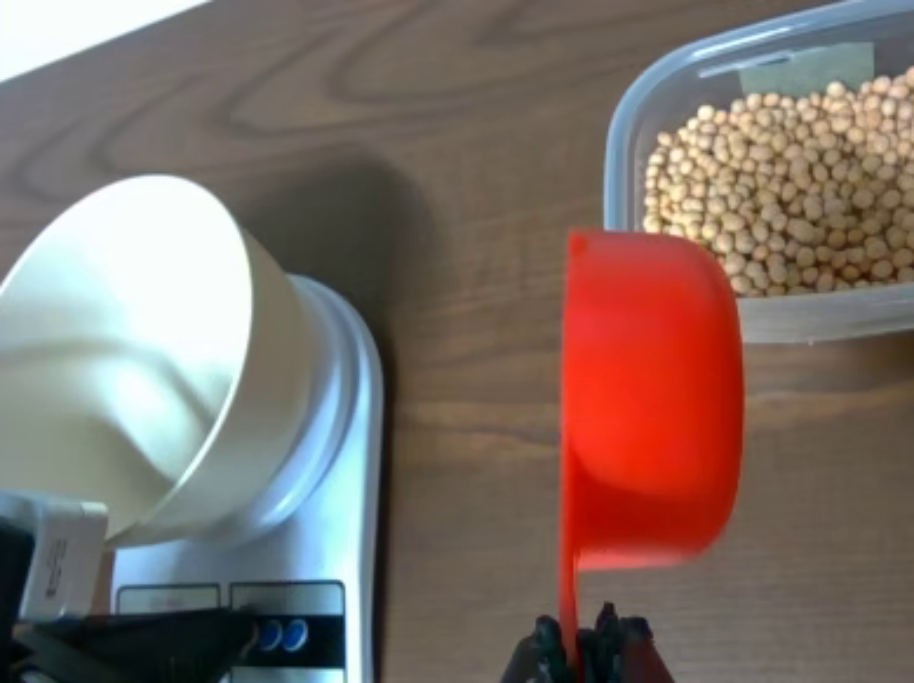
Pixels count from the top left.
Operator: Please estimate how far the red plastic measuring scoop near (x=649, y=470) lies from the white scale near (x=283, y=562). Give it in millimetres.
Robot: 304 mm
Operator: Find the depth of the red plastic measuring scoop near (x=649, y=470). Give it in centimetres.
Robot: 9 cm
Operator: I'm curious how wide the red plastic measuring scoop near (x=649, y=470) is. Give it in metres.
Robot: 0.02 m
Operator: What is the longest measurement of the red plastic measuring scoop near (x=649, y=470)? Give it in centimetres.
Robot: 4 cm
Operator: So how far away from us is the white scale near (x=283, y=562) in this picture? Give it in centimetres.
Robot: 36 cm
